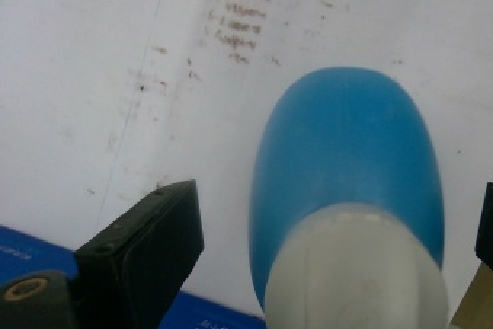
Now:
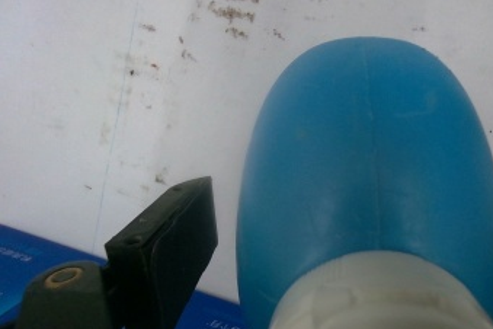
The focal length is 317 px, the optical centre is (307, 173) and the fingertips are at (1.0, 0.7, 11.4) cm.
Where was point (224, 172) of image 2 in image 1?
[220, 181]
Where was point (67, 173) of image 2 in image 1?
[72, 178]
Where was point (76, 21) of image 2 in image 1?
[94, 40]
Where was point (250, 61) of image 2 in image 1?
[250, 83]
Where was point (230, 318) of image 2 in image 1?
[219, 318]
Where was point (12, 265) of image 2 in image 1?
[12, 262]
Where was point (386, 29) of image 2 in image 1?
[369, 61]
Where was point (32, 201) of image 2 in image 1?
[34, 203]
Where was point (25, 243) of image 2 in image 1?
[26, 243]
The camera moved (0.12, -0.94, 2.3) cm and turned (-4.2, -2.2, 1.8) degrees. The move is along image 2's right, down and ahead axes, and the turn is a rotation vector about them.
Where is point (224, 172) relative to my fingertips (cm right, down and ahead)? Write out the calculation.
Match in image 1: (220, 181)
Lens distortion: small
With the camera's turn undone = (220, 181) rotated by (4.2, 2.2, -1.8) degrees = (233, 160)
Parallax in y = 160 - 172 = -12 px
Pixels from centre = 160 - 173 = -13 px
Depth = (focal length · move down - pixels from centre · move ahead) / parallax = (317 · (-0.94) - (-13) · 2.3) / (-12) = (-297.98 - (-29.9)) / (-12) = -268.08 / (-12) = 22.3 cm
Right of the camera = (x - centre x) · depth / focal length = (224 - 307) · 22.3 / 317 = -5.8 cm
Down from the camera = (y - centre y) · depth / focal length = (172 - 173) · 22.3 / 317 = -0.1 cm
Offset = (right, down, depth) - fingertips = (-5.8, -0.1, 22.3) - (1.0, 0.7, 11.4) = (-6.8, -0.8, 10.9) cm
Between the fingers? no
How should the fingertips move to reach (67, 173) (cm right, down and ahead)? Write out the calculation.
Match in image 1: (72, 178)
Lens distortion: small
With the camera's turn undone = (72, 178) rotated by (4.2, 2.2, -1.8) degrees = (90, 162)
Parallax in x = 90 - 67 = 23 px
Pixels from centre = 90 - 307 = -217 px
Depth = (focal length · move right - pixels from centre · move ahead) / parallax = (317 · 0.12 - (-217) · 2.3) / 23 = (38.04 - (-499.1)) / 23 = 537.14 / 23 = 23.4 cm
Right of the camera ≈ -17.9 cm
Down from the camera ≈ 0.0 cm
Offset = (right, down, depth) - fingertips = (-17.9, 0.0, 23.4) - (1.0, 0.7, 11.4) = (-18.9, -0.7, 12.0) cm
Between the fingers? no
